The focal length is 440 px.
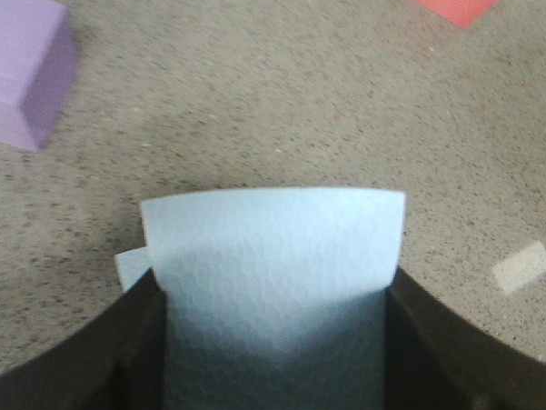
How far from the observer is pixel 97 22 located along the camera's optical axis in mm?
286

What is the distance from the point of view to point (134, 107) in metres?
0.278

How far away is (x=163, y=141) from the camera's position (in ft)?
0.911

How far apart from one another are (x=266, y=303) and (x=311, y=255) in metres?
0.014

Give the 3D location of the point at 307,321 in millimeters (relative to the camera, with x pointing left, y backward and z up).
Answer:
(-7, -96, -25)

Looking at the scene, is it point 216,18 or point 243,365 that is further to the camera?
point 216,18

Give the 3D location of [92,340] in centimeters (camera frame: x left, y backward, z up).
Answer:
(3.1, -7.8, -2.3)

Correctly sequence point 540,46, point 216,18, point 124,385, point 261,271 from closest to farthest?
point 124,385 < point 261,271 < point 216,18 < point 540,46

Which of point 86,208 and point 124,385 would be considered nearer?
point 124,385

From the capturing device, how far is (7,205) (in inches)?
9.57

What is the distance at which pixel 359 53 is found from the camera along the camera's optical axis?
0.343m

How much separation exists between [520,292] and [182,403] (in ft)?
0.995

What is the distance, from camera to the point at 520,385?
0.065 metres

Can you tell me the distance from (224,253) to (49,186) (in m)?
0.195

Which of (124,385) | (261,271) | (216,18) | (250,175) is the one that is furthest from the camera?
(216,18)

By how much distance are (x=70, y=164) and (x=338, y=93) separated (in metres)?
0.189

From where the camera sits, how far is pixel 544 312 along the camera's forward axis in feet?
1.079

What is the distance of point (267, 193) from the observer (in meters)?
0.093

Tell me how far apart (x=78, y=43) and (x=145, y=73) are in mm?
44

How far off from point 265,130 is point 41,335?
17.7 centimetres

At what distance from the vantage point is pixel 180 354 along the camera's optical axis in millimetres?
98

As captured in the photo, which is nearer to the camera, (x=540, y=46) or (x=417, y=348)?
(x=417, y=348)

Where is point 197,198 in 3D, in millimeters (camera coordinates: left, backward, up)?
(16, -96, 1)
